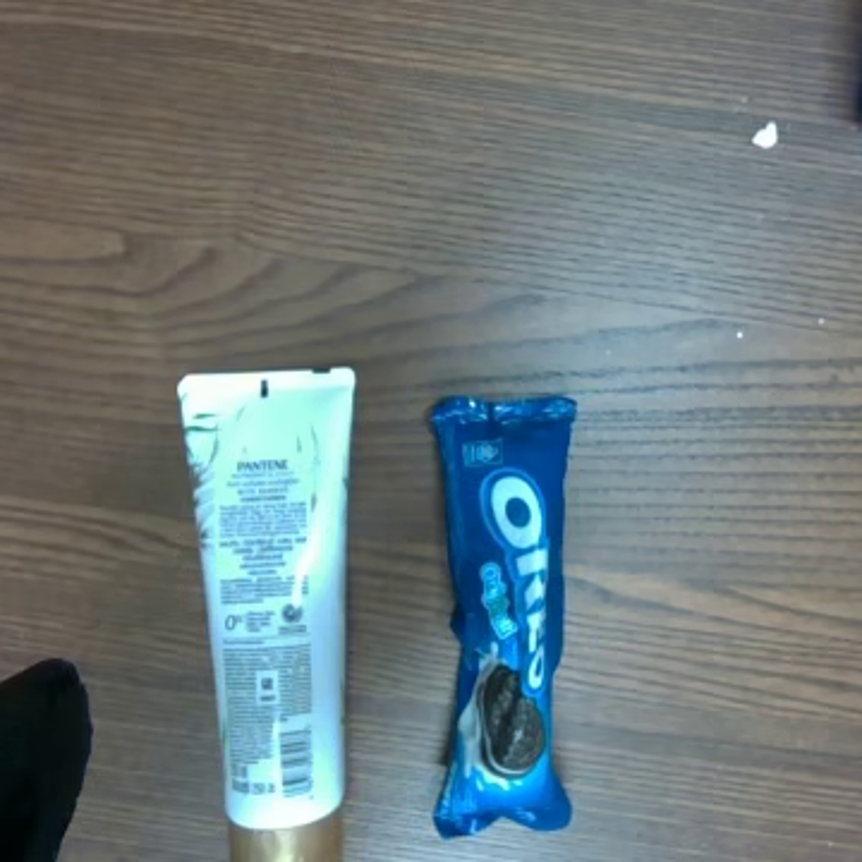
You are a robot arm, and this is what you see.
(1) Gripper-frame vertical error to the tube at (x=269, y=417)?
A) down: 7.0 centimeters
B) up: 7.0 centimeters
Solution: A)
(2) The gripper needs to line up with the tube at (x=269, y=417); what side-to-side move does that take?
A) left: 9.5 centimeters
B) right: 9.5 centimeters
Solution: A)
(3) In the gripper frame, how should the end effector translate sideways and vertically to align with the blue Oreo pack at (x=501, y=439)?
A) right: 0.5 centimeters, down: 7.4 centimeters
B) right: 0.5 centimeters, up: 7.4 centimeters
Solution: A)
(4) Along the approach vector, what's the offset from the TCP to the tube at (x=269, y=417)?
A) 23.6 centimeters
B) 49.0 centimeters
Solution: A)
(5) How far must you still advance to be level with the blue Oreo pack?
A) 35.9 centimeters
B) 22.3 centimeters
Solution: B)
